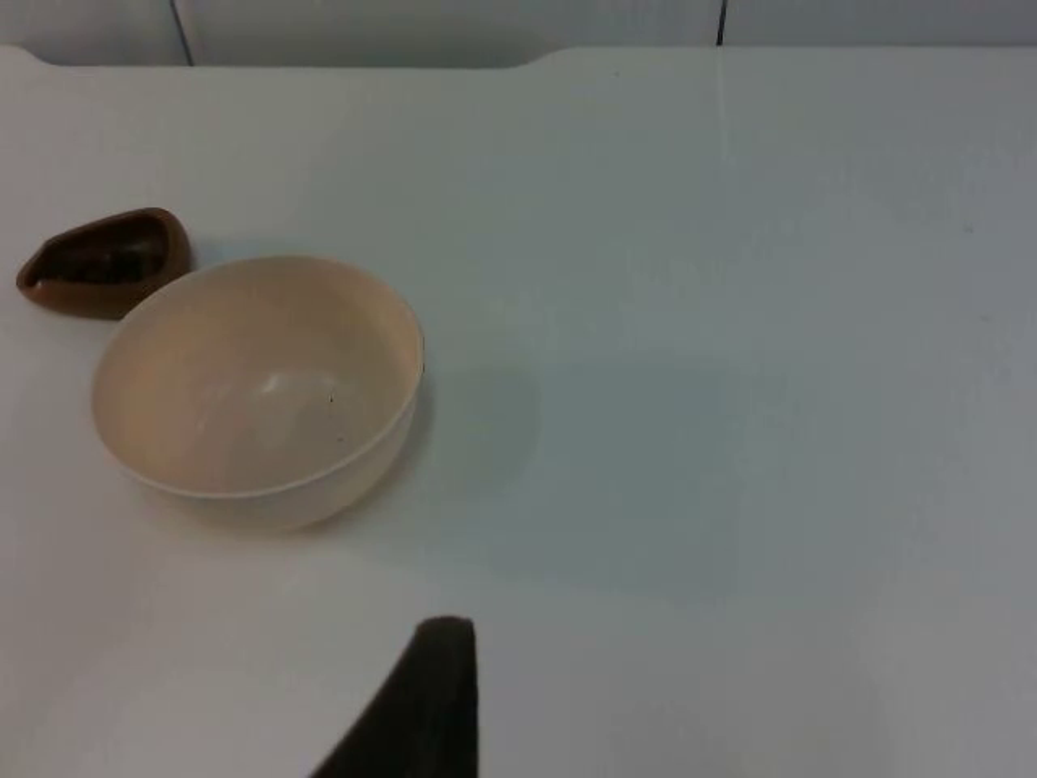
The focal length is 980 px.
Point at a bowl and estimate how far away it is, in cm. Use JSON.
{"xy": [256, 384], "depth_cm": 50.8}
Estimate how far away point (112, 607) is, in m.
0.44
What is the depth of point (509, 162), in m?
0.64
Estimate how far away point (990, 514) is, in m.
0.45
